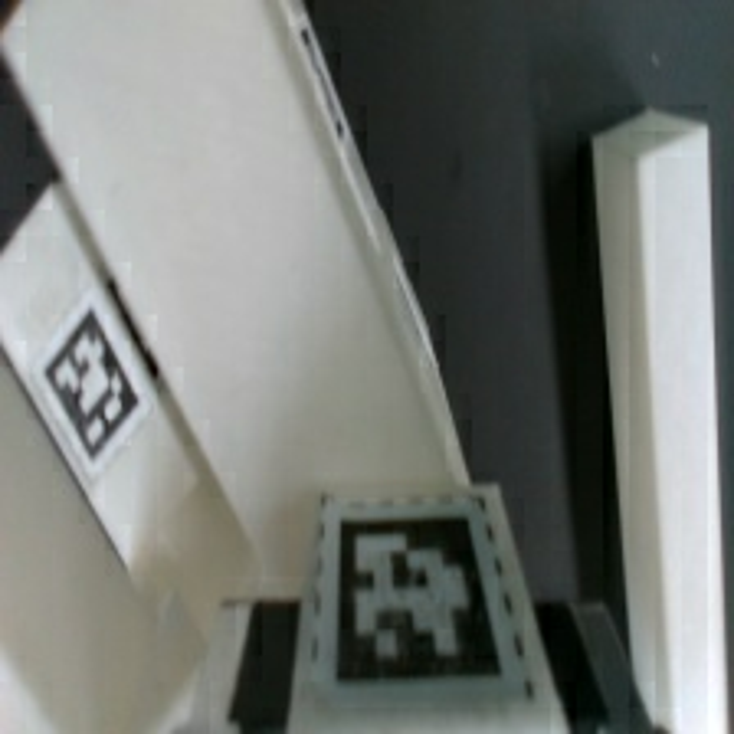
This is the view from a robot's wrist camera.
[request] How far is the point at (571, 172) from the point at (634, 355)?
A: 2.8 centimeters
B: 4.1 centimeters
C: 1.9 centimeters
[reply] B
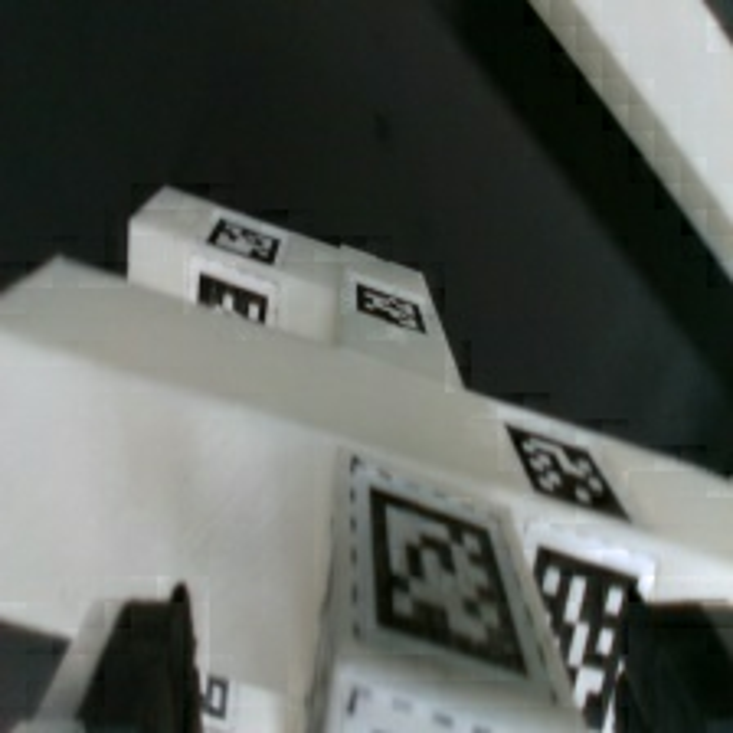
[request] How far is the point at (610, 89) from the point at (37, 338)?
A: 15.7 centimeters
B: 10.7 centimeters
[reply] A
